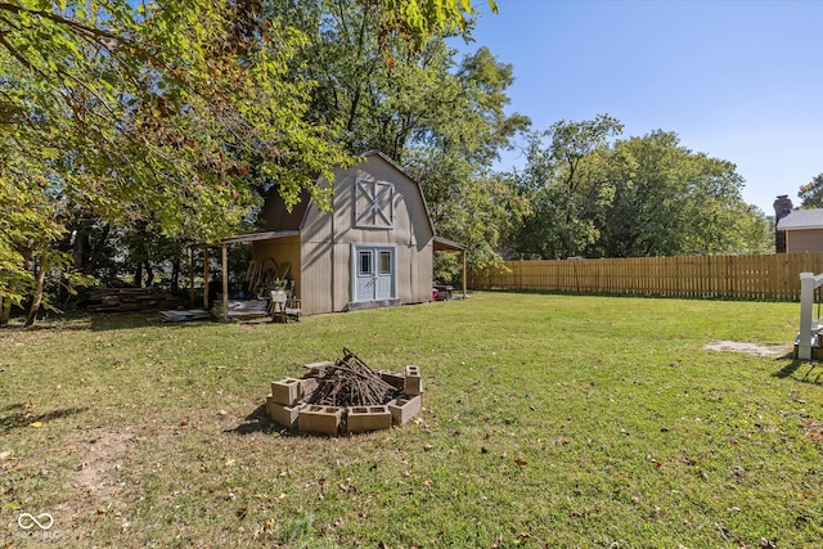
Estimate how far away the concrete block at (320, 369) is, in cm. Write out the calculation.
Opposite edges: (303, 367), (334, 363)
Real size ~ 36.8 cm
Apparent size = sqrt((334 - 303)**2 + (367 - 363)**2) = 31 px
Focal length ~ 390 px
Depth = focal length * real size / apparent size = 390 * 36.8 / 31 = 463.0 cm
